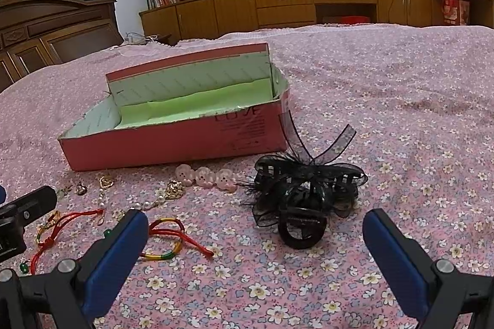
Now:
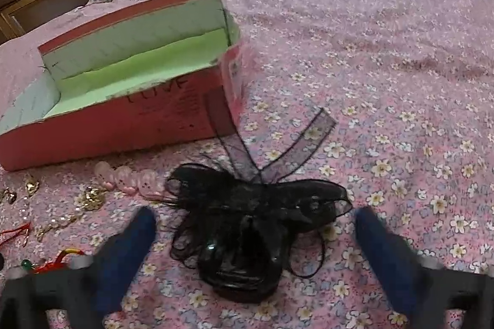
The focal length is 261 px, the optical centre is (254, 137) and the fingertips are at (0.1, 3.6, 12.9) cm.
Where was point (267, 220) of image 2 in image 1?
[319, 183]
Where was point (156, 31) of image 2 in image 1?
[213, 75]
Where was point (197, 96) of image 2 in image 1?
[264, 120]
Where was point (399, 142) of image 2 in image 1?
[398, 153]
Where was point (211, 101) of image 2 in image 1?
[273, 125]
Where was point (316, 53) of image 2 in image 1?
[340, 98]
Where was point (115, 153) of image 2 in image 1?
[188, 161]
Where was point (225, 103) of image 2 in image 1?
[282, 128]
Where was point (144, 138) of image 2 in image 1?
[217, 150]
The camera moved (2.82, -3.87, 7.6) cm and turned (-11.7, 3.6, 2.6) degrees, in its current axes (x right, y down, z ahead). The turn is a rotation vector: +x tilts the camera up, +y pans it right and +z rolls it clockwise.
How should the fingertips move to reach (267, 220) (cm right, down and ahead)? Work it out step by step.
Same point in image 1: (319, 183)
Lens distortion: small
Corrected for the turn = (319, 183) rotated by (11.7, -3.6, -2.6) degrees = (302, 126)
Parallax in y = 126 - 220 = -94 px
Pixels from centre = 126 - 137 = -11 px
Depth = (focal length × move down - pixels from centre × move ahead) / parallax = (261 × (-3.87) - (-11) × 7.6) / (-94) = (-1010.07 - (-83.6)) / (-94) = -926.47 / (-94) = 9.9 cm
Right of the camera ≈ 0.5 cm
Down from the camera ≈ 3.3 cm
From the fingertips = (right, down, depth) - fingertips = (0.5, 3.3, 9.9) - (0.1, 3.6, 12.9) = (0.4, -0.3, -3.0) cm
If I closed now, would that point be between the fingertips? maybe
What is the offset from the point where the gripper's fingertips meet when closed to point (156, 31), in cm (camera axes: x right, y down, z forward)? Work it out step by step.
Same point in image 1: (213, 75)
Lens distortion: too large to triangulate
Estimated depth ≈ 27.9 cm
Right of the camera ≈ -11.8 cm
Down from the camera ≈ -12.7 cm
From the fingertips = (right, down, depth) - fingertips = (-11.8, -12.7, 27.9) - (0.1, 3.6, 12.9) = (-11.9, -16.3, 15.0) cm
If I closed now, would that point be between the fingertips? no
